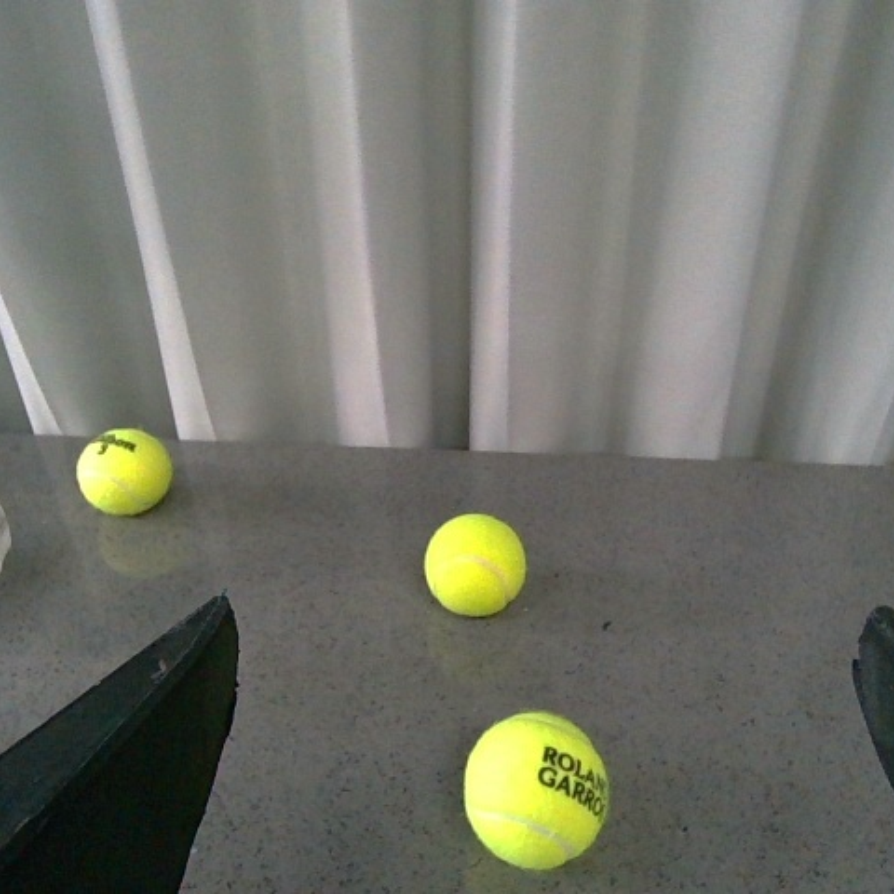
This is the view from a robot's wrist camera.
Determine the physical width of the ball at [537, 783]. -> 6.6 centimetres
